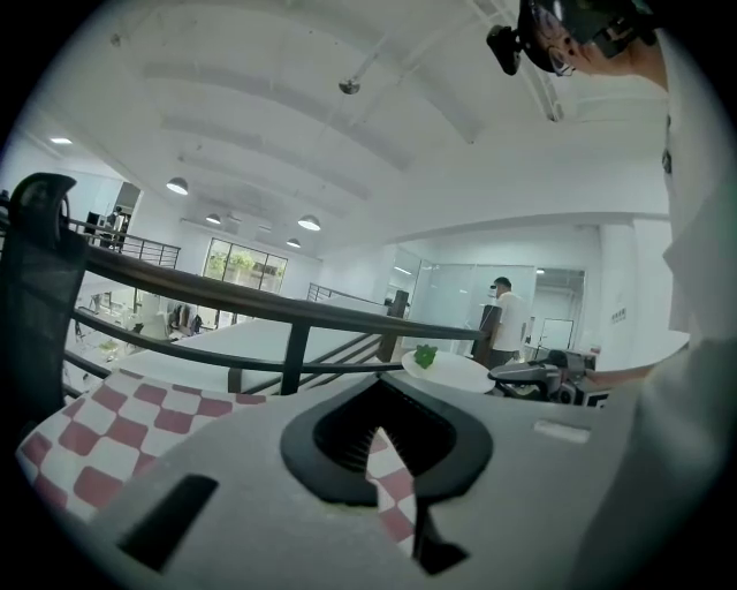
1. Is the plate @ (455, 372) more than 0.57 feet from where the picture was taken?
yes
2. What's the distance from my viewpoint to pixel (291, 226)? Use a full sentence.
Pixel (291, 226) is at a depth of 18.5 feet.
3. How far away from the viewer does pixel (381, 244) sit? Use a full sentence.
The depth of pixel (381, 244) is 12.1 feet.
